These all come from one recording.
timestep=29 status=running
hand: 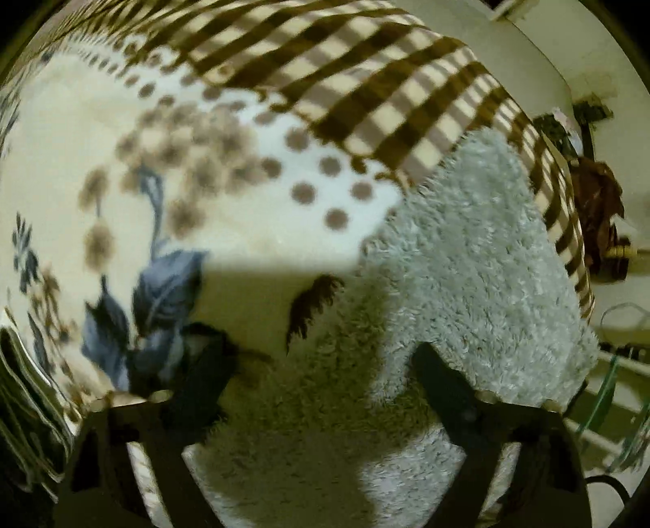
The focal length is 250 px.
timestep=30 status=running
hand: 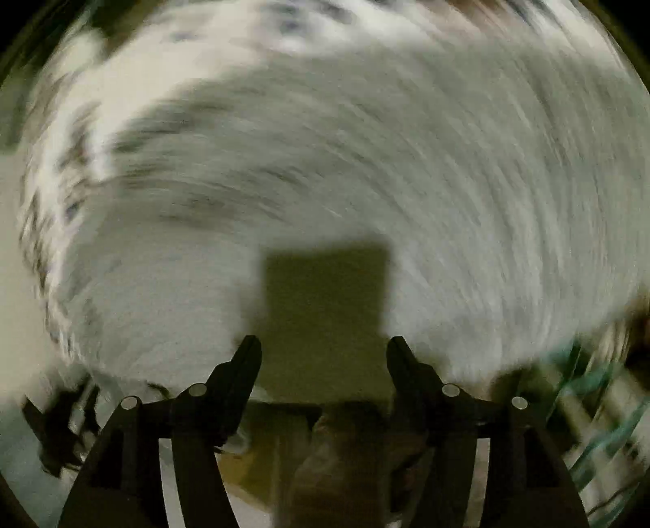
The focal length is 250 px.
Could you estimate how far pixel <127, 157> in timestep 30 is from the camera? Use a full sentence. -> The range from the camera to pixel <127, 157> in timestep 30 is 8.7 cm.
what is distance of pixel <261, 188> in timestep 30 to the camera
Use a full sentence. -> Pixel <261, 188> in timestep 30 has a depth from the camera of 9.2 cm.
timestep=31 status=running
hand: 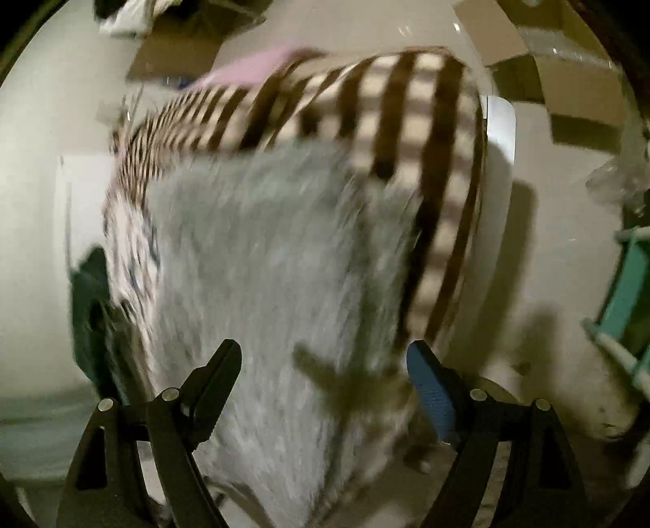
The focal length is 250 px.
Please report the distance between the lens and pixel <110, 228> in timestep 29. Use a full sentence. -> From the lens, pixel <110, 228> in timestep 29 is about 6.4 cm away.
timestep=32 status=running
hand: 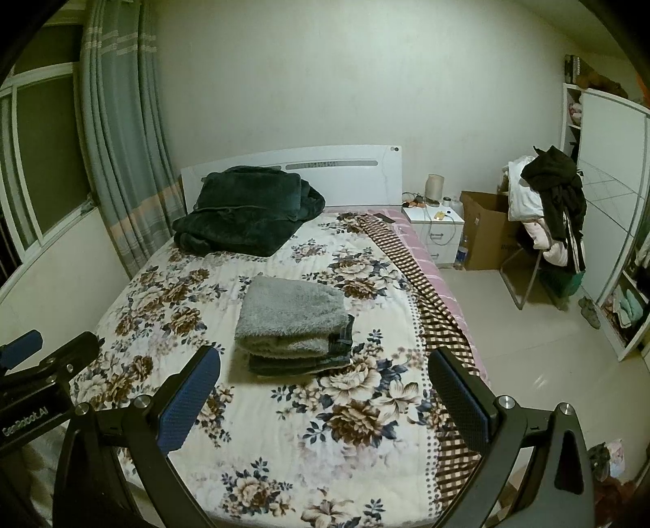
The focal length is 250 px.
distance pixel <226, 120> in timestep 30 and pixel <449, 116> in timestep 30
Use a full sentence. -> The 3D distance between pixel <226, 120> in timestep 30 and pixel <449, 116> in timestep 30 comes to 8.7 cm.
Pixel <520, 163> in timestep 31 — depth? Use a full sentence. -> Pixel <520, 163> in timestep 31 sits 10.8 cm from the camera.
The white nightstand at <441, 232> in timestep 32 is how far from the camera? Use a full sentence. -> The white nightstand at <441, 232> in timestep 32 appears at a camera distance of 181.9 cm.
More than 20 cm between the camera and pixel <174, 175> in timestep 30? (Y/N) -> N
